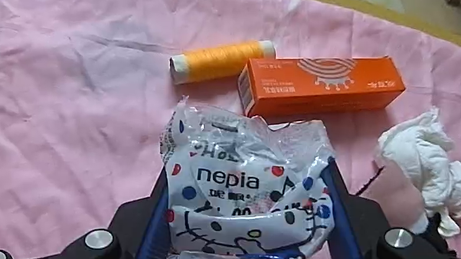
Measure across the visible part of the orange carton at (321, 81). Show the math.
Real size: about 3.0 cm
Opposite edges: (320, 57), (323, 113)
Size in the image = sqrt((323 - 320)^2 + (113 - 57)^2) = 56 px
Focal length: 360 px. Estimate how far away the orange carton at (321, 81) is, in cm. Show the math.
Distance = focal length * real size / size in the image = 360 * 3.0 / 56 = 19.3 cm
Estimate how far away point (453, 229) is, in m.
0.160
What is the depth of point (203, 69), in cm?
18.9
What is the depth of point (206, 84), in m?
0.197
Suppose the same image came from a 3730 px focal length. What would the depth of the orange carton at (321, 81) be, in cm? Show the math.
Distance = focal length * real size / size in the image = 3730 * 3.0 / 56 = 199.8 cm
